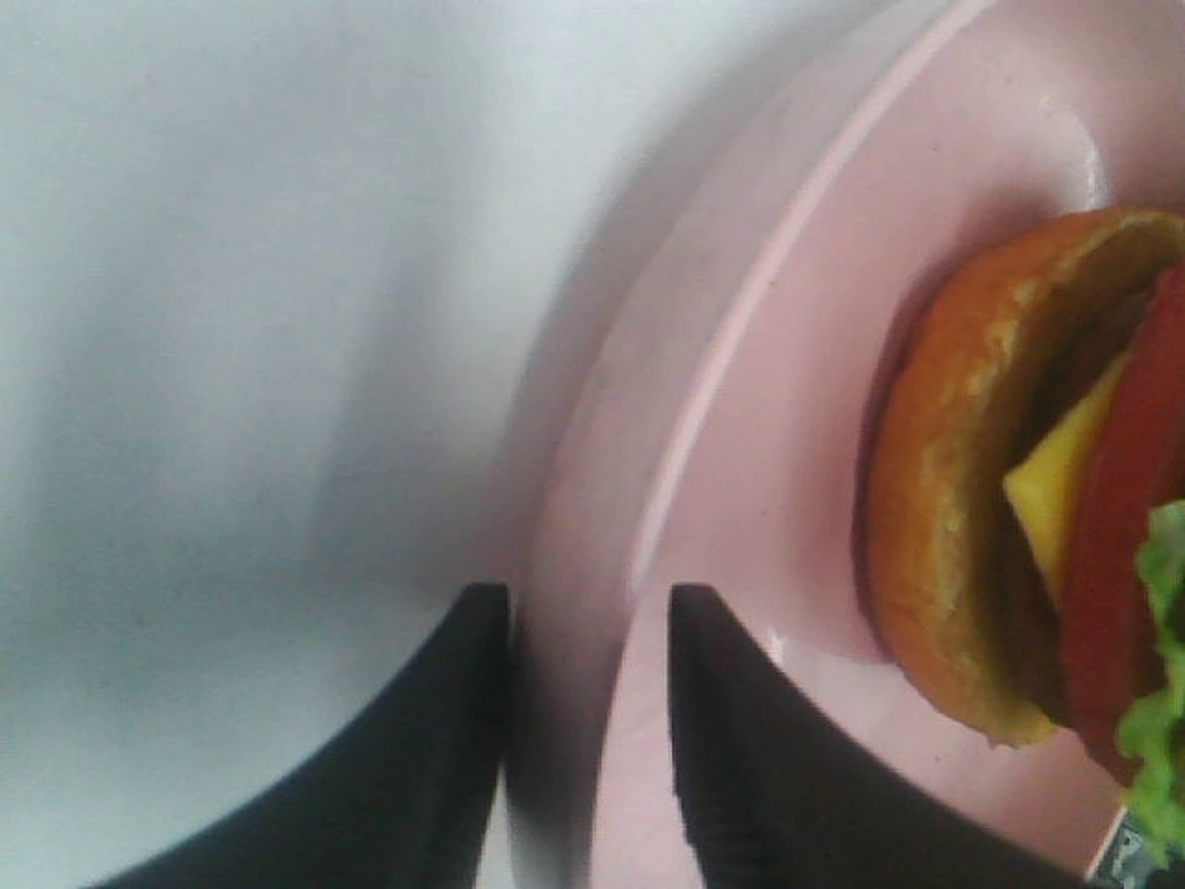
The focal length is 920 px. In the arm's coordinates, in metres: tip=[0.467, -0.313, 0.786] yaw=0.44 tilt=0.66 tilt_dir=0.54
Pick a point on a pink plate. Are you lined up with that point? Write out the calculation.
Pink plate: at (710, 467)
Spot straight below the gripper: (507, 590)
Error right in the picture ≈ 0.032 m
Error up in the picture ≈ 0.015 m
Picture right, in the arm's axes = (cos(yaw), sin(yaw)) = (cos(0.44), sin(0.44)) = (0.905, 0.426)
Picture up, in the arm's axes = (-sin(yaw), cos(yaw)) = (-0.426, 0.905)
Move = error right · picture right + error up · picture up = 0.032 · (0.905, 0.426) + 0.015 · (-0.426, 0.905) = (0.023, 0.027) m
Goal = tip + move = (0.467, -0.313) + (0.023, 0.027) = (0.490, -0.286) m
Length of the move = √(0.023² + 0.027²) = 0.035 m
Lined up (within 0.02 m)? 0.035 ≥ 0.02, so no
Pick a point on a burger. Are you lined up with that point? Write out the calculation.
Burger: at (1026, 486)
Spot straight below the gripper: (507, 590)
Error right in the picture ≈ 0.065 m
Error up in the picture ≈ 0.014 m
Picture right, in the arm's axes = (cos(yaw), sin(yaw)) = (cos(0.44), sin(0.44)) = (0.905, 0.426)
Picture up, in the arm's axes = (-sin(yaw), cos(yaw)) = (-0.426, 0.905)
Move = error right · picture right + error up · picture up = 0.065 · (0.905, 0.426) + 0.014 · (-0.426, 0.905) = (0.053, 0.040) m
Goal = tip + move = (0.467, -0.313) + (0.053, 0.040) = (0.520, -0.273) m
Length of the move = √(0.053² + 0.040²) = 0.066 m
Lined up (within 0.02 m)? 0.066 ≥ 0.02, so no
